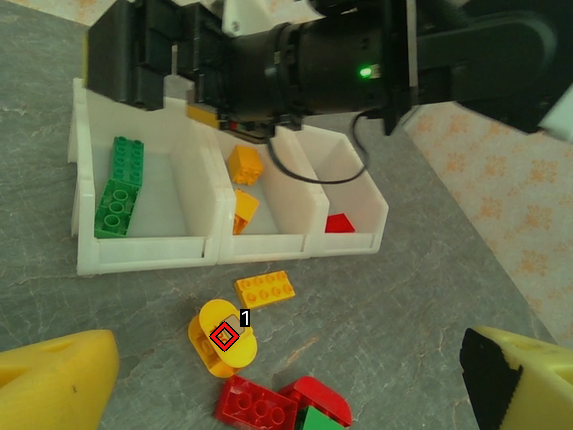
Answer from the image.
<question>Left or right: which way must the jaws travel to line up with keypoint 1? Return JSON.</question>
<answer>{"answer": "left"}</answer>
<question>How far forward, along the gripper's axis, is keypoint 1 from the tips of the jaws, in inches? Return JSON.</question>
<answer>{"answer_in": 6.1}</answer>
